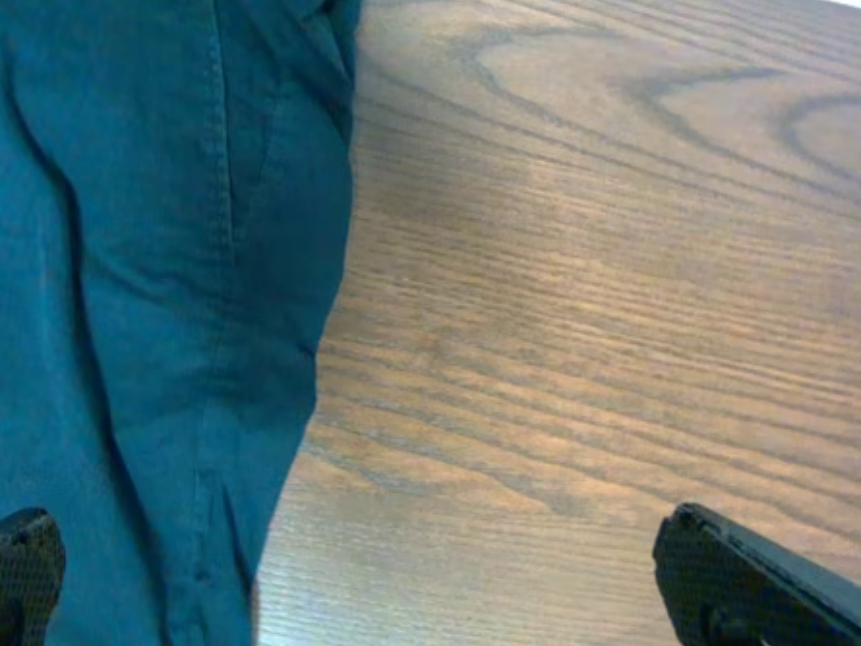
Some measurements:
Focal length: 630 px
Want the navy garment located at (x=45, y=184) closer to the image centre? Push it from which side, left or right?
Left.
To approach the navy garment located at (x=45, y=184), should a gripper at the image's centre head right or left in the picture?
Left.
